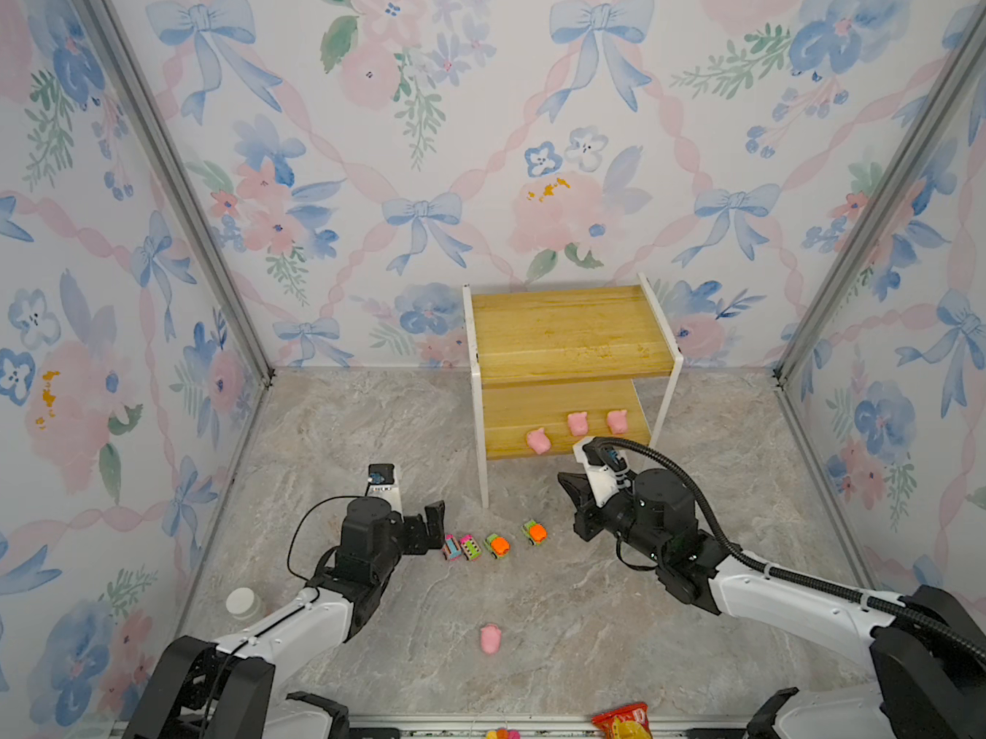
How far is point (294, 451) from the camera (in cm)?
109.0
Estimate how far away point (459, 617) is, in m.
0.884
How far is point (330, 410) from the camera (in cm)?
115.7
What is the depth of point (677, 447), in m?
1.098
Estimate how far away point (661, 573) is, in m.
0.666
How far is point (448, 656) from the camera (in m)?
0.847
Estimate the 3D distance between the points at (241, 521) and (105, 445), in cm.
29.4
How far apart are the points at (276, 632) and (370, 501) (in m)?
0.231
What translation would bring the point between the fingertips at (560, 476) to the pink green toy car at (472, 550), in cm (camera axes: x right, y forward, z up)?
-13.9, 8.8, -13.3
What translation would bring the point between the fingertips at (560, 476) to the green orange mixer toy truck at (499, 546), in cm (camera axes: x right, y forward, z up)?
-9.3, 9.6, -12.7
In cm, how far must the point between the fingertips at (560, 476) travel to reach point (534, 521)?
17.1
